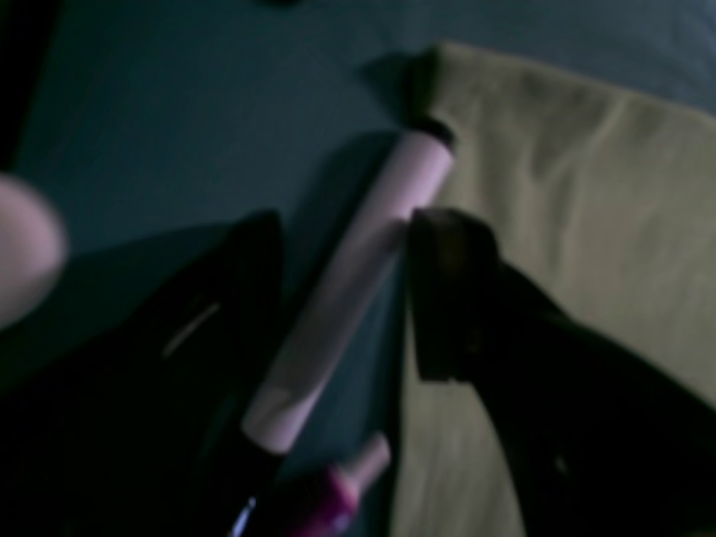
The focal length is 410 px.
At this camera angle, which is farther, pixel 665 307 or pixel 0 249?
pixel 665 307

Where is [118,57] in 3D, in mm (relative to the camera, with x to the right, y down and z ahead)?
(-59, -52, 100)

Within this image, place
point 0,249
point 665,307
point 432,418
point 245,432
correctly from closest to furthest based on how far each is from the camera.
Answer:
point 0,249
point 245,432
point 432,418
point 665,307

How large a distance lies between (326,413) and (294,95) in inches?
3.90

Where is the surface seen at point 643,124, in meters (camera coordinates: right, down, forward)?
(0.123, -0.062, 0.174)

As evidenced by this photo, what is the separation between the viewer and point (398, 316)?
13.9 centimetres

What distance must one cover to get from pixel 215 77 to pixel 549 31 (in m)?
0.122

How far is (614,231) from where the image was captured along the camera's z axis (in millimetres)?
175

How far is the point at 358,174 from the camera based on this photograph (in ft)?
0.423

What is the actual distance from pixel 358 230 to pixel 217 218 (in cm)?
4.1

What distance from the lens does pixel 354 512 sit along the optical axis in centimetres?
13.6

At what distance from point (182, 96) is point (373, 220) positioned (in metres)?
0.062

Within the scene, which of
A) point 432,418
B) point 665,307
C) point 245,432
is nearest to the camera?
point 245,432

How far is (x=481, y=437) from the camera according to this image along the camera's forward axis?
15.8cm

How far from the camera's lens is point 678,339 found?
0.680 feet

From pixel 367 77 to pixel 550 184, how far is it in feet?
0.269

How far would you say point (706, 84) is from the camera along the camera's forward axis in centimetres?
18.9

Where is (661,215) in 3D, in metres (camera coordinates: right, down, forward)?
(0.140, -0.025, 0.186)

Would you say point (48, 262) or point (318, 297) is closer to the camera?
point (48, 262)

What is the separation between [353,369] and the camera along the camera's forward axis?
0.442ft

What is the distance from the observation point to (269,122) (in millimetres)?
116

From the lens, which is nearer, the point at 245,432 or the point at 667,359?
the point at 245,432

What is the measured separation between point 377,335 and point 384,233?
0.117 ft
